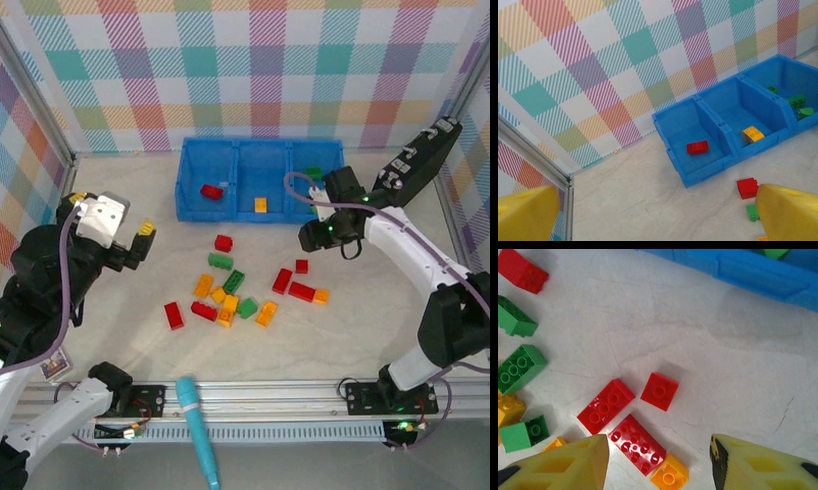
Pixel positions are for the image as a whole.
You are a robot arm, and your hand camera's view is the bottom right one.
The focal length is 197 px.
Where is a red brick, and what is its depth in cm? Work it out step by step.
Location: (637, 444)
Endpoints: (617, 424), (658, 466)
Span in the image = √((658 - 617)² + (466 - 424)²) = 59 px
True span ≈ 6.4 cm
Distance from the camera = focal length · true span / span in the image = 197 · 6.4 / 59 = 21.4 cm
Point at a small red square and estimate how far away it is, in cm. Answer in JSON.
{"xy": [659, 391], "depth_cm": 21.0}
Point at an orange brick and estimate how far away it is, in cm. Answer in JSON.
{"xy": [670, 475], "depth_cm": 21.5}
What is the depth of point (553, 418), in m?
0.26
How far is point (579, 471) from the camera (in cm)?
6.2
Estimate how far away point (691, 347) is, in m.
0.22
